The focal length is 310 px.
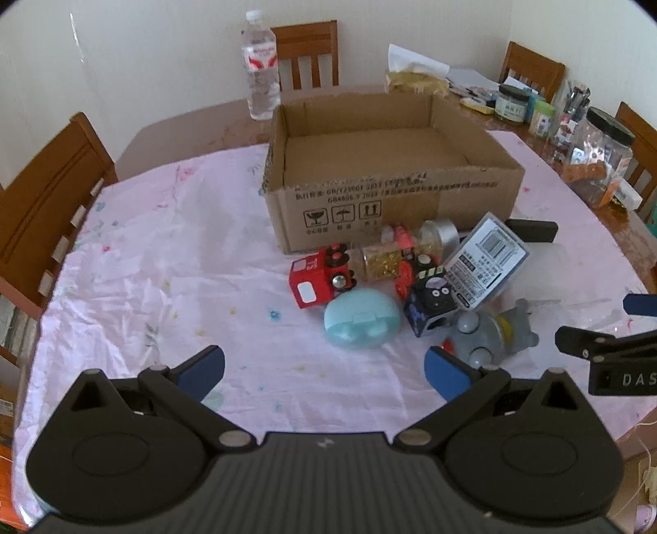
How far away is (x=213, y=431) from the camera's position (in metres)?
0.06

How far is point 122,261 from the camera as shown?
0.981 ft

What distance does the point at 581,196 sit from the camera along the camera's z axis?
0.35 meters

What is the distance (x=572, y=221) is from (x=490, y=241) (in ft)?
0.75

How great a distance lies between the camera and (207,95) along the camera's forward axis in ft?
3.60

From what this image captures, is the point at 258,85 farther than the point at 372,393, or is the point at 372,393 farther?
the point at 258,85

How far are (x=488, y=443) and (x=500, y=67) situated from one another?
72.80 inches

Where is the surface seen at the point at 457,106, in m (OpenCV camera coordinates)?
(0.292, -0.374, 0.554)

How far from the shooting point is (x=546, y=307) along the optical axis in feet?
0.79

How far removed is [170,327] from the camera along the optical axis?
24.4 cm

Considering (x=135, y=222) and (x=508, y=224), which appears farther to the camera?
(x=135, y=222)

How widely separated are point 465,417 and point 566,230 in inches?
14.86

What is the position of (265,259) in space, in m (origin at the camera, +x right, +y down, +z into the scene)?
(-0.057, -0.016, 0.289)

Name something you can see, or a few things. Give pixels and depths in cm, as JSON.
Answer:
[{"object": "pale blue oval case", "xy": [361, 323], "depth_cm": 22.2}, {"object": "pink cloth", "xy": [164, 255], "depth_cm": 29.8}, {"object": "cardboard box", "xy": [390, 164], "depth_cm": 36.1}, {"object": "red toy truck", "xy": [318, 277], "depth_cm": 22.9}, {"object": "counter", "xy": [185, 127], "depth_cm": 54.3}, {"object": "labelled flat pack", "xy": [487, 261], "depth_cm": 22.1}]

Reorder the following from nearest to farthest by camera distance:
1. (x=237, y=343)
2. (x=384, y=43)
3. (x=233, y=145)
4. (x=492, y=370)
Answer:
(x=492, y=370) → (x=237, y=343) → (x=233, y=145) → (x=384, y=43)

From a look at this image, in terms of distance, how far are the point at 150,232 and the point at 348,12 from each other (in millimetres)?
1242

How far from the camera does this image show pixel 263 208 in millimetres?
340

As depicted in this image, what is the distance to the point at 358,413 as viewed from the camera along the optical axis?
0.20 meters
